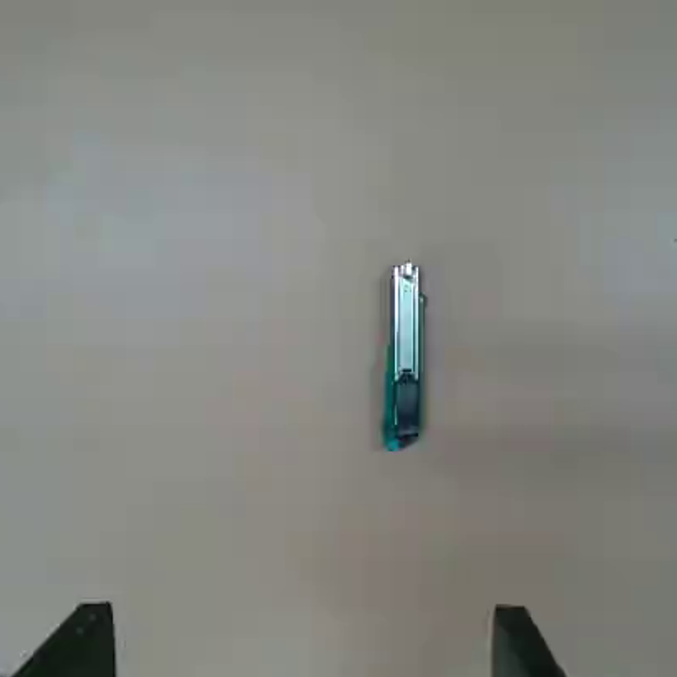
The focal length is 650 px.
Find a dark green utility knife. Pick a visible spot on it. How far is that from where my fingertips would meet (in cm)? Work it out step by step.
Where the fingertips would meet: pixel (307, 616), depth ≈ 15.6 cm
Dark green utility knife: pixel (402, 399), depth ≈ 59.1 cm
Ahead = object depth - fingertip depth = 59.1 - 15.6 = 43.5 cm
Right of the fingertips ≈ 6.4 cm
Down from the fingertips ≈ -5.8 cm
Straight-line distance = √(ahead² + right² + down²) = √(43.5² + 6.4² + (-5.8)²) = 44.3 cm
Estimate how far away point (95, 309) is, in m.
0.60
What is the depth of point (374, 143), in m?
0.57
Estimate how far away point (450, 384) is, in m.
0.60
